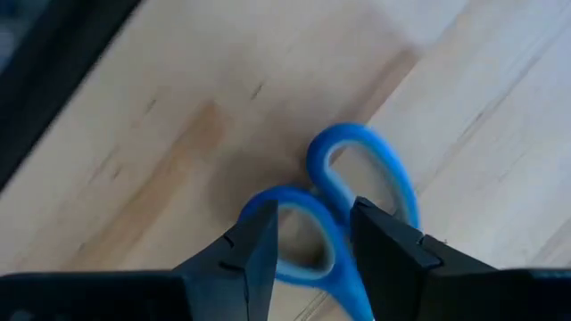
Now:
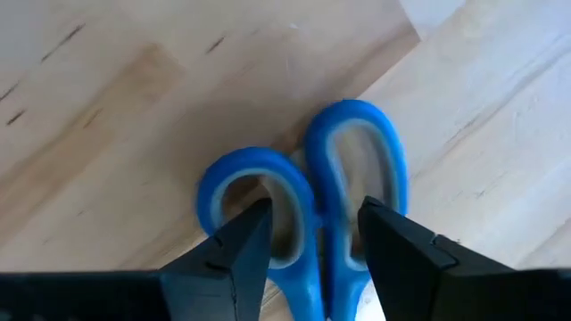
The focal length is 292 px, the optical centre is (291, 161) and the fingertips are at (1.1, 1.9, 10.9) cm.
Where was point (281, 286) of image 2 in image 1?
[328, 291]
